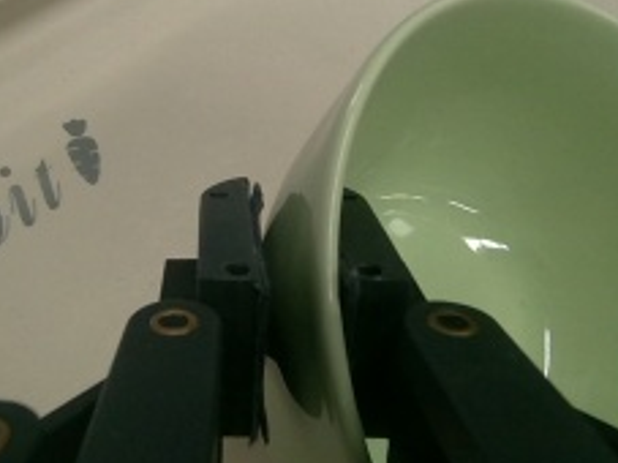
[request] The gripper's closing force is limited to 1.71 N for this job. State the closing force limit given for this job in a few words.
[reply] 1.71 N
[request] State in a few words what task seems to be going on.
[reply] Gripping a bowl by its rim
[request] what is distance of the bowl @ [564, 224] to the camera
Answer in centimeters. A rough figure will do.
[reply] about 15 cm
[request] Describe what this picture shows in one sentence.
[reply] A black two-fingered gripper holds the rim of a shiny green bowl above a pale surface printed with grey lettering and a small carrot-like motif.
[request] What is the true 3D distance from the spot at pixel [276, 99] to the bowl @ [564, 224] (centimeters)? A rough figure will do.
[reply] about 9 cm
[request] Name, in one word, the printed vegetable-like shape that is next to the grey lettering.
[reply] Carrot
